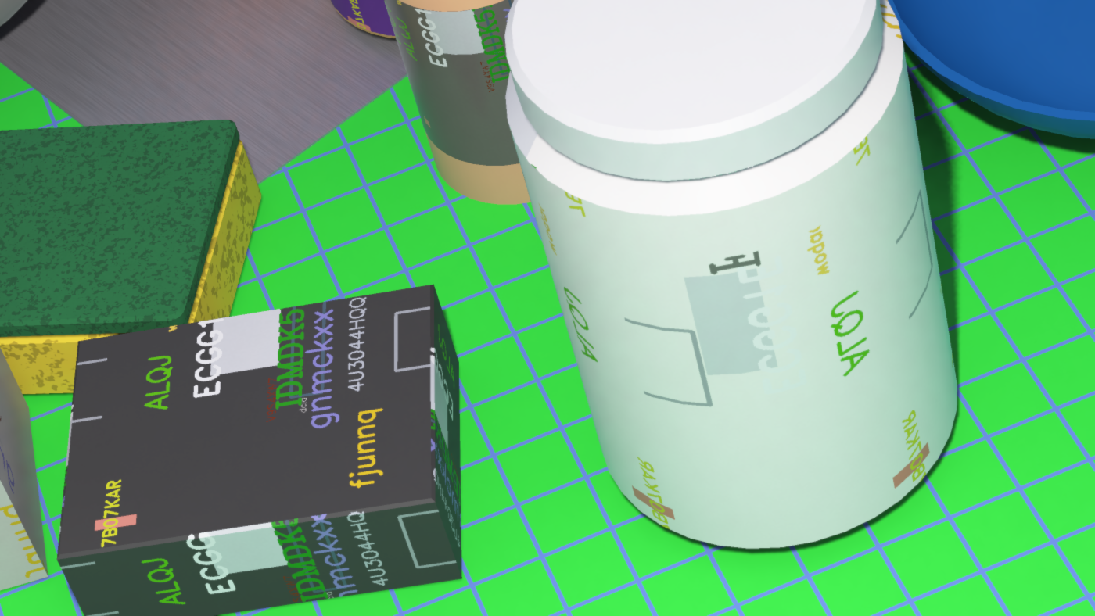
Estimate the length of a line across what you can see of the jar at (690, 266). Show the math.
Physical span: about 8.7 cm
Edge pixels: (555, 288), (932, 228)
Apparent span = sqrt((932 - 555)^2 + (288 - 228)^2) = 382 px
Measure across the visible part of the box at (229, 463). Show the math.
Physical span: about 9.9 cm
Edge pixels: (64, 488), (459, 429)
Apparent span = sqrt((459 - 64)^2 + (488 - 429)^2) = 399 px
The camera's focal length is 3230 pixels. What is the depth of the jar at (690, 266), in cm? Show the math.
Depth = focal length * physical span / apparent span = 3230 * 8.7 / 382 = 73.6 cm
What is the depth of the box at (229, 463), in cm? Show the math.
Depth = focal length * physical span / apparent span = 3230 * 9.9 / 399 = 80.1 cm
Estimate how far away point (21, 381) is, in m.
0.854
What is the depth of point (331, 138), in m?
0.906
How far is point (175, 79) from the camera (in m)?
0.936
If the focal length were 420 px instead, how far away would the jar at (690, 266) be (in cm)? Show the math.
Depth = focal length * physical span / apparent span = 420 * 8.7 / 382 = 9.6 cm
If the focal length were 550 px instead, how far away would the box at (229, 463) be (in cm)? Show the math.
Depth = focal length * physical span / apparent span = 550 * 9.9 / 399 = 13.6 cm
